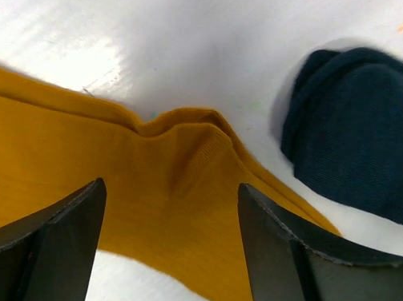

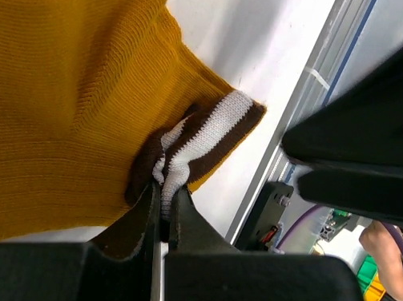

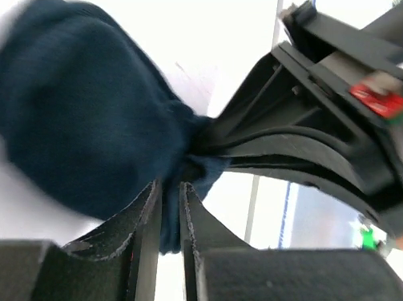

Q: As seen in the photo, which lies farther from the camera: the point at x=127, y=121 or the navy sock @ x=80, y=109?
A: point at x=127, y=121
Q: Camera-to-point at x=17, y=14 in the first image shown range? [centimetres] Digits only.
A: 14
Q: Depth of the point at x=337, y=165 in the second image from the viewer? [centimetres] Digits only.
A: 12
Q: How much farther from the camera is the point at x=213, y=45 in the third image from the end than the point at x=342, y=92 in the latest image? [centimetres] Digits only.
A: 5
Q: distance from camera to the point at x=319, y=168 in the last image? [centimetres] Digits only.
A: 14
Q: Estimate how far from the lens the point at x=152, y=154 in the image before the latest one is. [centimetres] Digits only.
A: 14
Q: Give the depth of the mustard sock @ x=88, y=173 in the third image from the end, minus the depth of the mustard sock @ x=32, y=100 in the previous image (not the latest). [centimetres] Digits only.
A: 7
